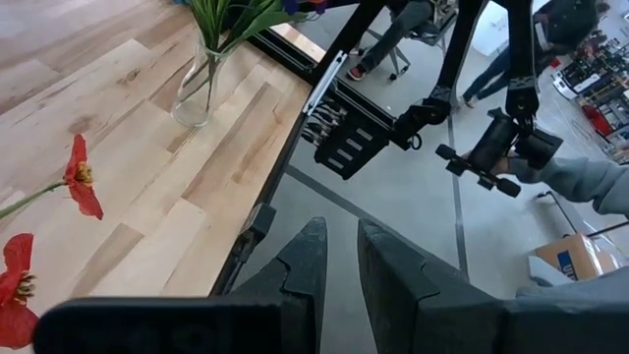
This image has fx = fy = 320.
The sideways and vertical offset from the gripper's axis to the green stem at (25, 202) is 323 millimeters to the left and 82 millimeters down.
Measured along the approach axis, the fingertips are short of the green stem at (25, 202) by 210 millimeters.
